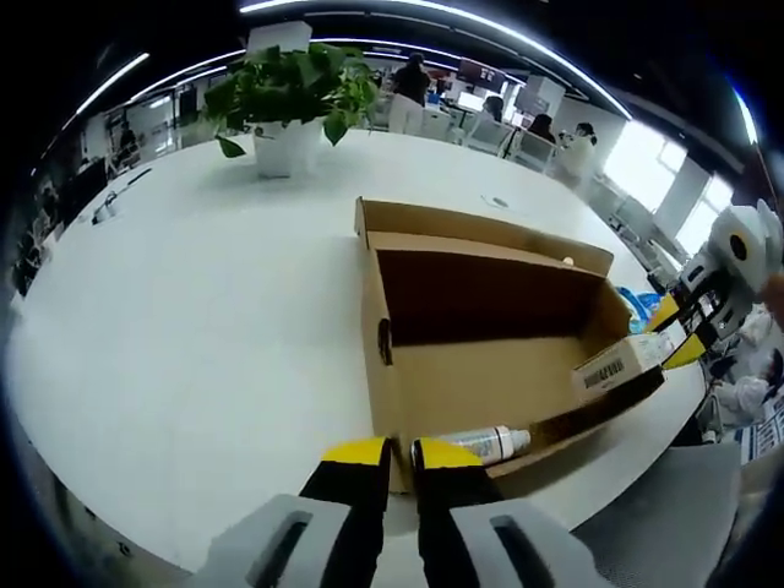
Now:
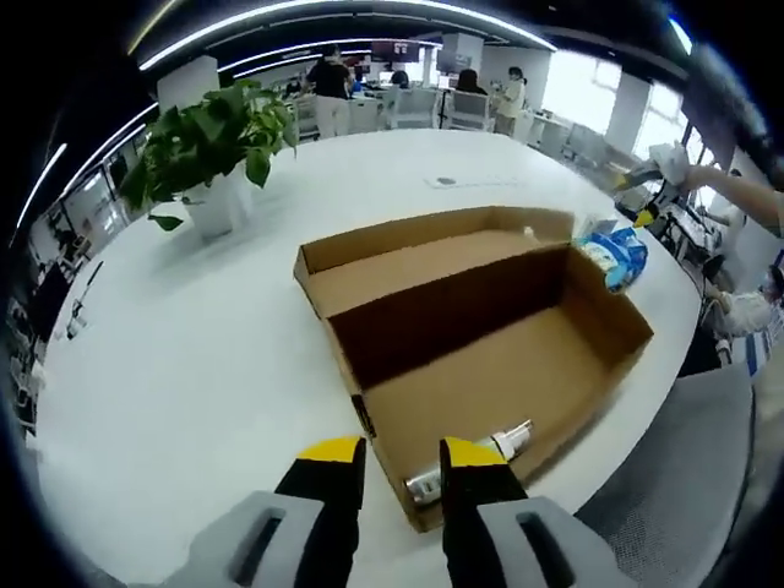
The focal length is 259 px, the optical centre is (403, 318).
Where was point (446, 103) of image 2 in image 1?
[514, 141]
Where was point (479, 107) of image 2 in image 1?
[543, 152]
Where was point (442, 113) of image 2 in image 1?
[508, 149]
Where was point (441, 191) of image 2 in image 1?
[494, 209]
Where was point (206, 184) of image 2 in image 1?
[283, 124]
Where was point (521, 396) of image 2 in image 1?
[529, 403]
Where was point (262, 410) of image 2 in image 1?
[267, 335]
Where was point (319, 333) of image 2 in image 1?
[350, 284]
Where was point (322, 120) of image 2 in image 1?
[395, 119]
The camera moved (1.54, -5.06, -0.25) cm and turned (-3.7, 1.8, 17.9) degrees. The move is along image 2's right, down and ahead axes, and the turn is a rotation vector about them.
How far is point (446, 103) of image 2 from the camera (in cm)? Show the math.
Same point in image 1: (514, 141)
Lens distortion: too large to triangulate
Estimated depth ≈ 236.8 cm
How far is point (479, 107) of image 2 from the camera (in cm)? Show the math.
Same point in image 1: (543, 152)
Lens distortion: too large to triangulate
Estimated depth ≈ 206.9 cm
